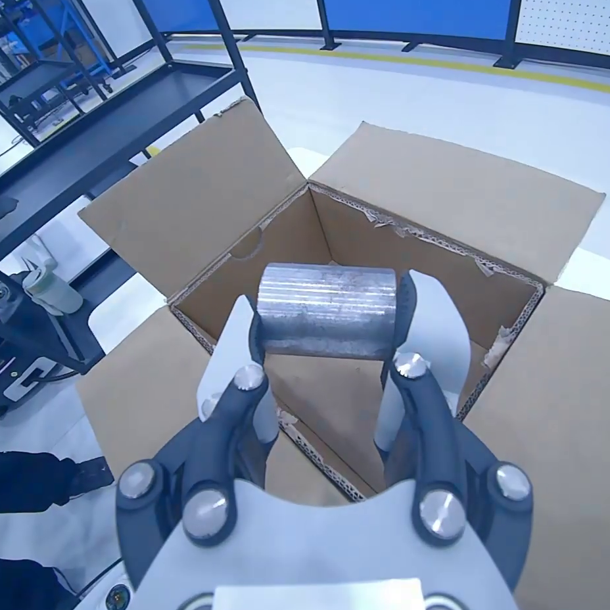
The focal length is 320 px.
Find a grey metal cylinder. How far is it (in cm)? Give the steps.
Location: (322, 301)
Endpoints: (324, 357), (330, 266)
Size in the image = √((330 - 324)² + (357 - 266)²) = 91 px
Real size ≈ 3.3 cm
Distance = focal length × real size / size in the image = 320 × 3.3 / 91 = 11.6 cm
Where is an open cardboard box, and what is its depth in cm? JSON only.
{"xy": [447, 233], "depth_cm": 31.1}
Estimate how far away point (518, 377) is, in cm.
22.3
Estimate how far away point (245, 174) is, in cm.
36.3
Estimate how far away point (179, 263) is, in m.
0.337
